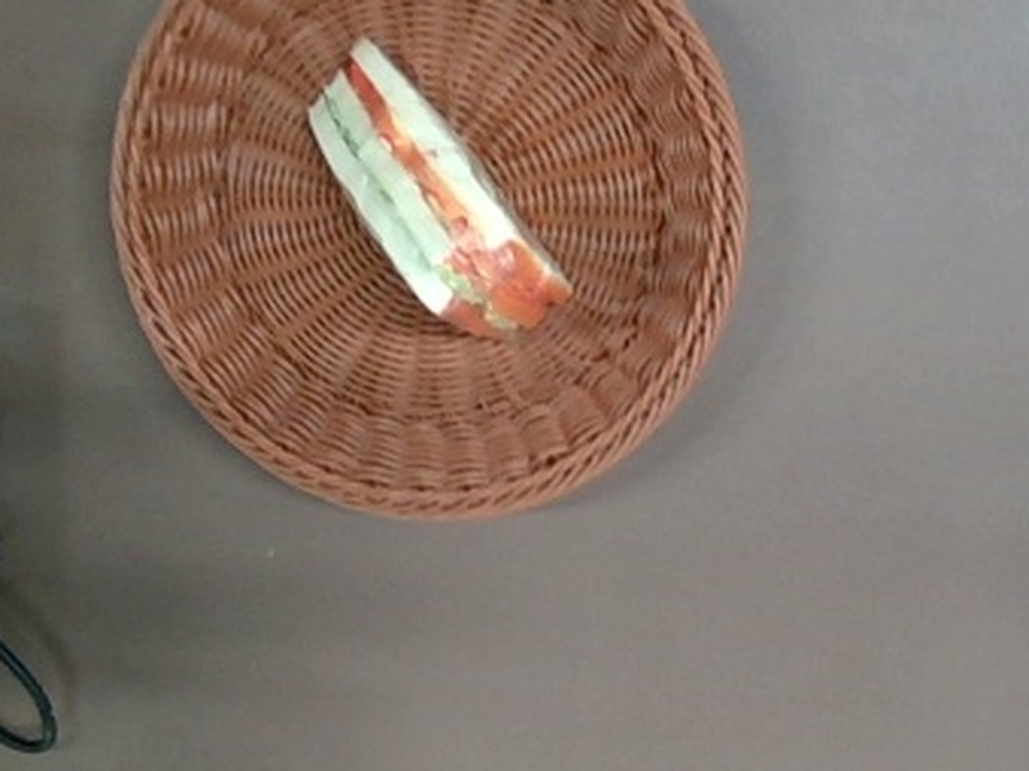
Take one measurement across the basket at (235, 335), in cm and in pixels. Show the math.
Physical size ≈ 29.7 cm
Edge pixels: (110, 191), (745, 191)
Apparent size = 745 - 110 = 635 px
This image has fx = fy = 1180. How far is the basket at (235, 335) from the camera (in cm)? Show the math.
Depth = focal length · physical size / apparent size = 1180 · 29.7 / 635 = 55.2 cm
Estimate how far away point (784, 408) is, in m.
0.62
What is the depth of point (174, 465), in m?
0.64
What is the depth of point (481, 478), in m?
0.59
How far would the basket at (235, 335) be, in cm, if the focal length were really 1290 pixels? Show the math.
Depth = focal length · physical size / apparent size = 1290 · 29.7 / 635 = 60.3 cm
